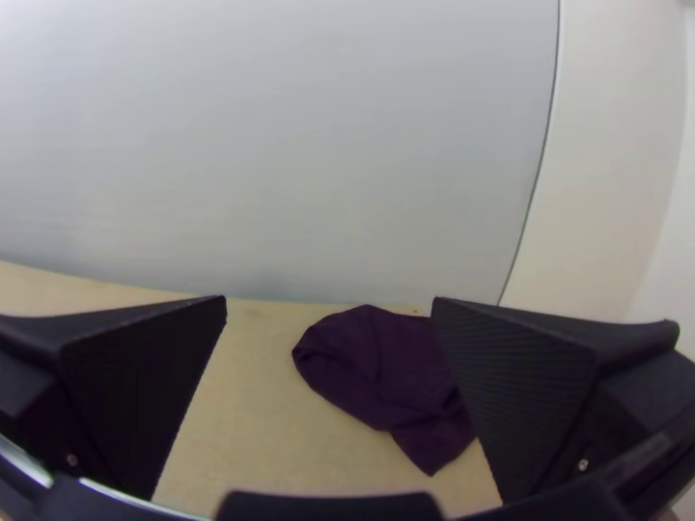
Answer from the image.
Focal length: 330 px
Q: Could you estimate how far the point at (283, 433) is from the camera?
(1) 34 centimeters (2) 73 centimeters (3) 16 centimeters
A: 1
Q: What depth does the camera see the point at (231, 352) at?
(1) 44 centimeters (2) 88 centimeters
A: 1
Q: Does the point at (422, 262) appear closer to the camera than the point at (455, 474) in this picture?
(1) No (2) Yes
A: 1
